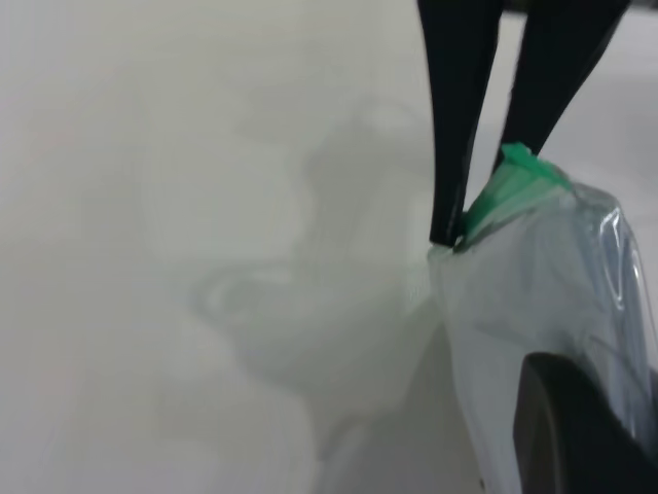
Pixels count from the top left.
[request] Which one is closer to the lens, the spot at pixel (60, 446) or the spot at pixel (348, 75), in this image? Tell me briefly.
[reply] The spot at pixel (60, 446) is nearer.
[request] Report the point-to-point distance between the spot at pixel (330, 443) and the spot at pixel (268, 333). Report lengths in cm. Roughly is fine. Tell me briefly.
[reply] About 7 centimetres, straight-line.
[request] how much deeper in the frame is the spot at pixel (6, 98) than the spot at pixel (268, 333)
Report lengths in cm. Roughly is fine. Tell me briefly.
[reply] Roughly 10 centimetres.
